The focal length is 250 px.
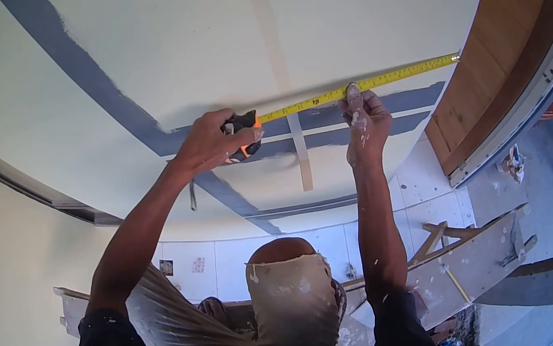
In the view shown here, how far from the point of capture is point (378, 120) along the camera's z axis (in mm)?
363

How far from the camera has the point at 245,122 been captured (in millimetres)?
366

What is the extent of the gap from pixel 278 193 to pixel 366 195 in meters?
0.612

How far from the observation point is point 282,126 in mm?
491

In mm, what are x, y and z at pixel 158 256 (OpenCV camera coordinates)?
(-967, 750, 1892)

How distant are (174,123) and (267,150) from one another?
0.226 m

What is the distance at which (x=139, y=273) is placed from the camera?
328 millimetres

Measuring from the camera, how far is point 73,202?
1.029 metres

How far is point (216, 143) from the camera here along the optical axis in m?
0.331

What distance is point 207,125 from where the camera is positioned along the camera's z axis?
1.139 ft

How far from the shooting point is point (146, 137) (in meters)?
0.474

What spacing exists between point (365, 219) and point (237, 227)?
1.633 metres

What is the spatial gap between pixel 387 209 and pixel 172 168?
32.9cm

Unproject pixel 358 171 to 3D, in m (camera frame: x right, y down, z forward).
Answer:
(0.126, 0.001, 0.374)

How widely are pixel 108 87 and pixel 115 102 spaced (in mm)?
40

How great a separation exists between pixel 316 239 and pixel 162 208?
1.539 m

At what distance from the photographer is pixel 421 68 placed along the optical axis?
35.5 centimetres

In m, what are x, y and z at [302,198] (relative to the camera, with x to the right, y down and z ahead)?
(0.113, 0.110, 1.071)
